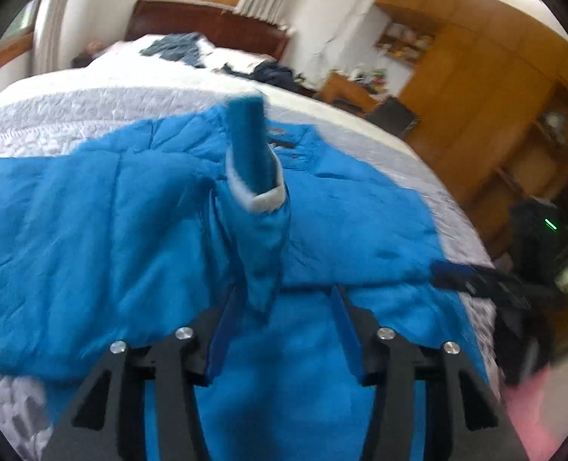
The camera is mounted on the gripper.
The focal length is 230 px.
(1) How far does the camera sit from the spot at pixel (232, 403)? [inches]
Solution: 4.1 in
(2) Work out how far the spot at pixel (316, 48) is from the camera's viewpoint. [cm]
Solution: 222.0 cm
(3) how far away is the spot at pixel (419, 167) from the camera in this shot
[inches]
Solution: 27.2 in
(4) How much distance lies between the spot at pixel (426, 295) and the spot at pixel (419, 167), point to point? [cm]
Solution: 61.3 cm
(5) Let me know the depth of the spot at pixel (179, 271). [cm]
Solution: 13.1 cm
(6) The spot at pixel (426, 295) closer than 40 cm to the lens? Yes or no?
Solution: yes
